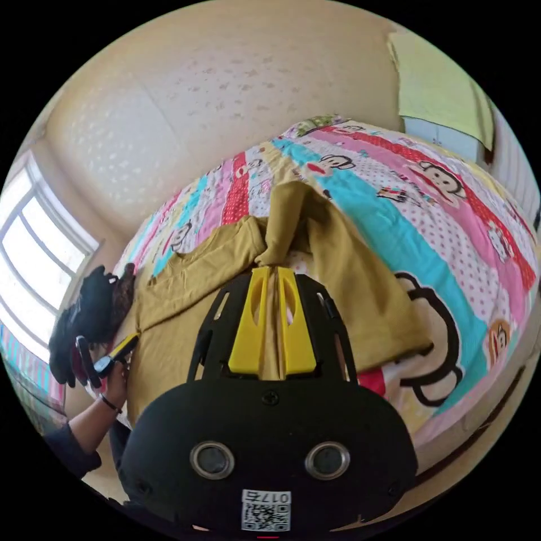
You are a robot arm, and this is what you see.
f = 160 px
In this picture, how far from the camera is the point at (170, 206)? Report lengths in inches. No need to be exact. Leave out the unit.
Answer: 46
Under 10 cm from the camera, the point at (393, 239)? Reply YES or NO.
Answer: NO
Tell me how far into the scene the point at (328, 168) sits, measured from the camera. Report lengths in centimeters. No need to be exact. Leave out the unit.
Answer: 47
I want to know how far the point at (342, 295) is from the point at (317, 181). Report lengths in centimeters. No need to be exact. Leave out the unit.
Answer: 41
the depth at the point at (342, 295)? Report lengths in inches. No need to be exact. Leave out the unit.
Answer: 8
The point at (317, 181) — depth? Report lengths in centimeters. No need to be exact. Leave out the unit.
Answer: 44
